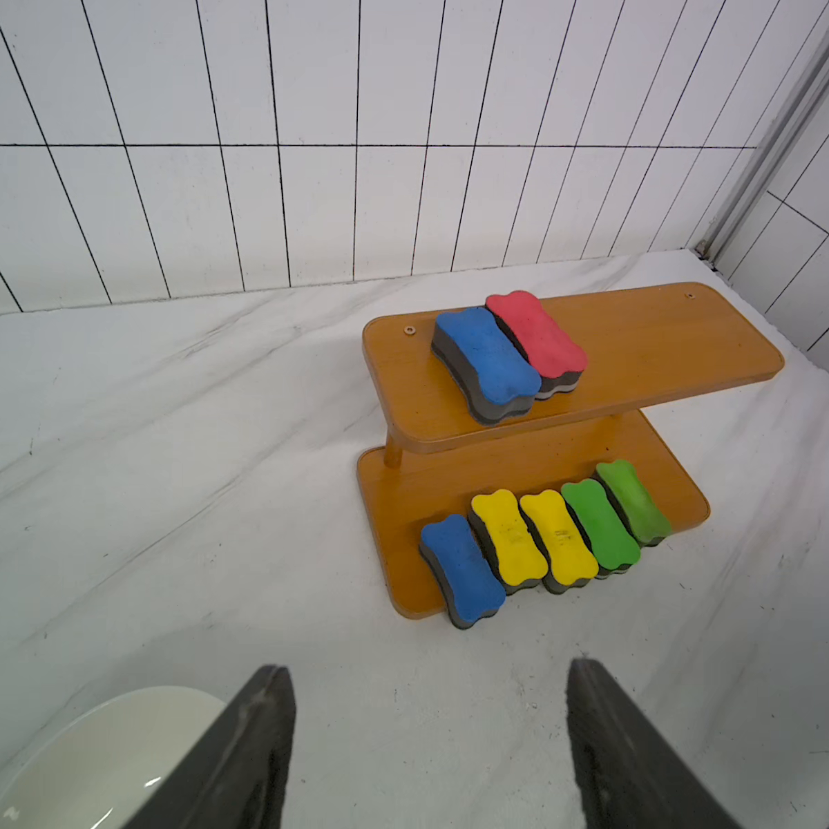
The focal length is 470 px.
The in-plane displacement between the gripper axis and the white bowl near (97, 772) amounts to 16cm left and 16cm down.
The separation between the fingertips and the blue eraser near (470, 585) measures 23cm.
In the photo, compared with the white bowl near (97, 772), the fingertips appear higher.
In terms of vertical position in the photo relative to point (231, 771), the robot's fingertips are further up.
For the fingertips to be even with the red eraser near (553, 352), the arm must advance 19cm.
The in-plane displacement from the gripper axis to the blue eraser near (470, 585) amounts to 4cm right and 15cm down.
